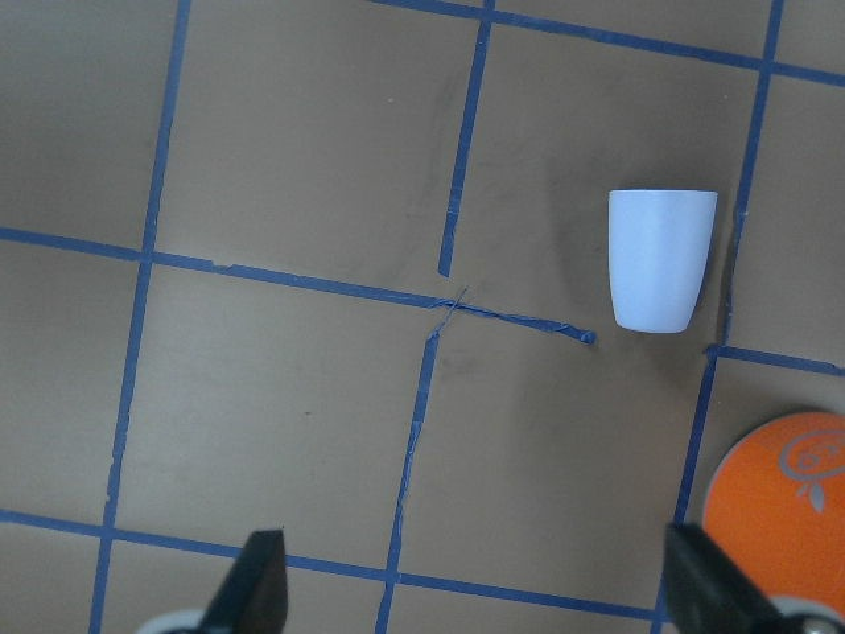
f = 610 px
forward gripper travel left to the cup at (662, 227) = 12 in
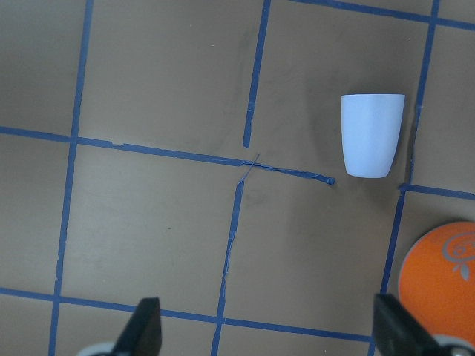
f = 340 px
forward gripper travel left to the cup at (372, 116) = 11 in
